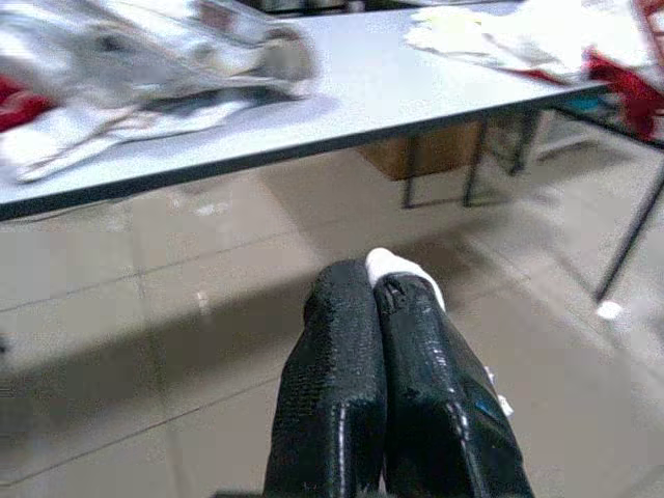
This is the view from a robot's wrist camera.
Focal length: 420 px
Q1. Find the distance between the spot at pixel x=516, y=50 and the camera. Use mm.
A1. 664 mm

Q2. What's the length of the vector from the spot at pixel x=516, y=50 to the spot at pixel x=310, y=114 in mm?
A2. 389 mm

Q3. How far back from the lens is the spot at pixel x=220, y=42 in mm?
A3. 451 mm

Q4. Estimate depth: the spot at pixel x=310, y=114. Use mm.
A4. 500 mm

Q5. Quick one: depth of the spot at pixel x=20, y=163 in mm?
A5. 363 mm

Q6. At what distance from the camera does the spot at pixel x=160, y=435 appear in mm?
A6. 888 mm

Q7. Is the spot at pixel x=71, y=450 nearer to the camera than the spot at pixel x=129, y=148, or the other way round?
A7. The spot at pixel x=129, y=148

